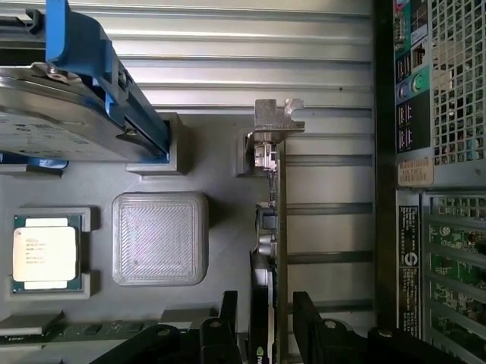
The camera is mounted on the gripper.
which one closer to camera, the tray seen at (221, 228) or the blank ribbed square seen at (159, 239)?
The blank ribbed square
Camera distance of the hard drive seen at (68, 114)? (Unit: cm) No need to be exact.
11 centimetres
With the gripper opened to 6 centimetres, will the blank ribbed square seen at (159, 239) fit between the fingers? Return a boolean.
True
